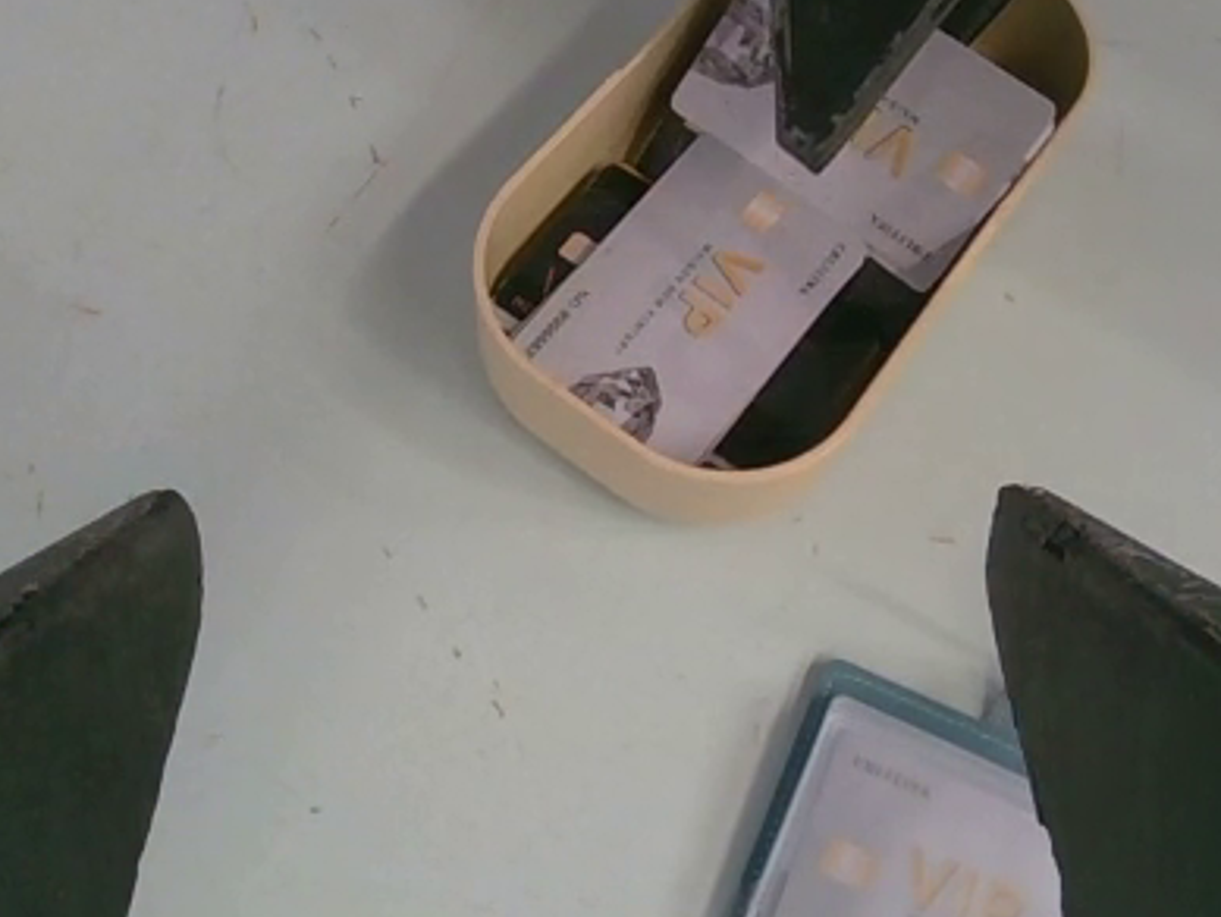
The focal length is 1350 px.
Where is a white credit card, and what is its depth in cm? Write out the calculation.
Location: (670, 328)
Edges: (611, 234), (774, 366)
Span in the image = √((774 - 611)² + (366 - 234)²) = 210 px
True span ≈ 5.4 cm
Distance from the camera = focal length × true span / span in the image = 1350 × 5.4 / 210 = 34.7 cm
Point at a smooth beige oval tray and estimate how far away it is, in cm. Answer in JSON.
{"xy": [1037, 39], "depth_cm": 38.6}
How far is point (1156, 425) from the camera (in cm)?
36.5
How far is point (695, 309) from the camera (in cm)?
34.0
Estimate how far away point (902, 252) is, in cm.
35.0
